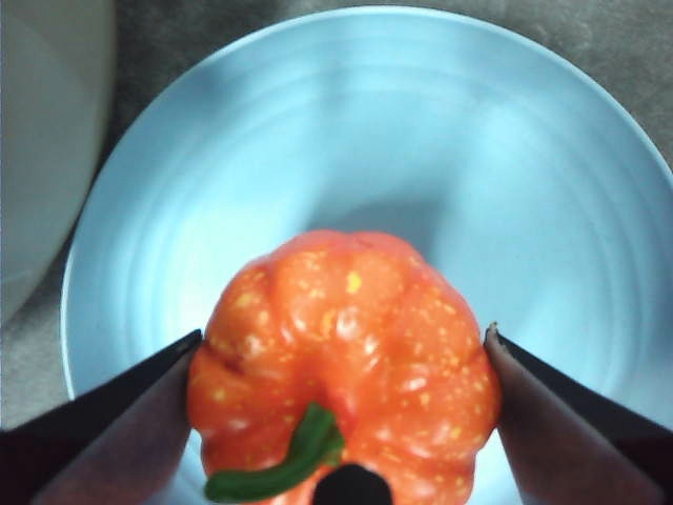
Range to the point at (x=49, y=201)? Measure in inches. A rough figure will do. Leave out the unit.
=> 5
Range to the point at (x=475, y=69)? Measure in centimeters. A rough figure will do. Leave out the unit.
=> 15
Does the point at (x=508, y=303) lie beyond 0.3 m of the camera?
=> no
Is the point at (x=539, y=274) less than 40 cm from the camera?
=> yes
